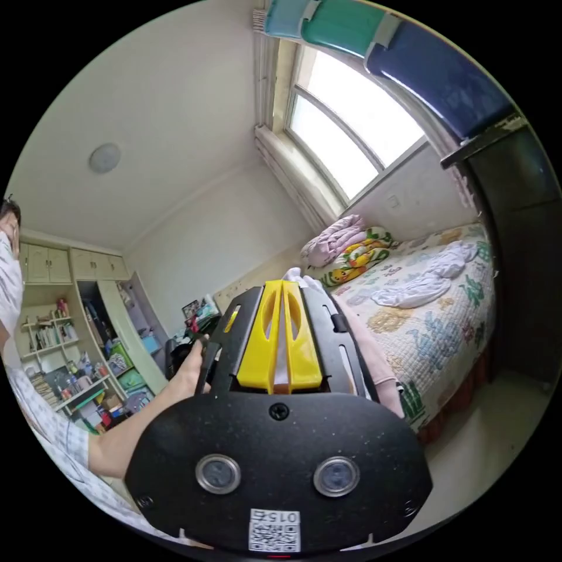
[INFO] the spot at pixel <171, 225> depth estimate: 268 cm.
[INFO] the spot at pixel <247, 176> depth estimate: 278 cm.
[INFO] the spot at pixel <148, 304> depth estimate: 261 cm.
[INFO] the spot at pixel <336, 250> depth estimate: 135 cm.
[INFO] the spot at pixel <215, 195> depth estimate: 274 cm.
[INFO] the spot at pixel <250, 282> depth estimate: 274 cm.
